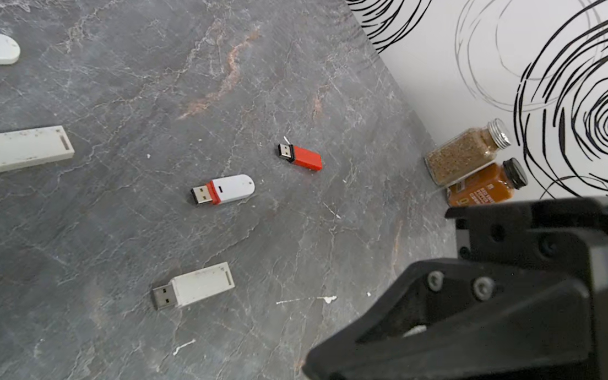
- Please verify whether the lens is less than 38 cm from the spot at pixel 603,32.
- no
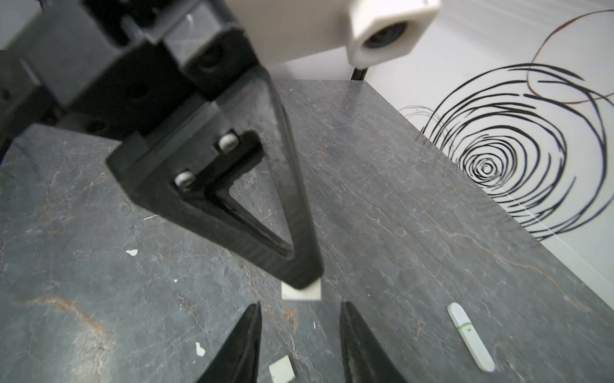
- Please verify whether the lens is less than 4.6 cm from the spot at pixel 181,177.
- no
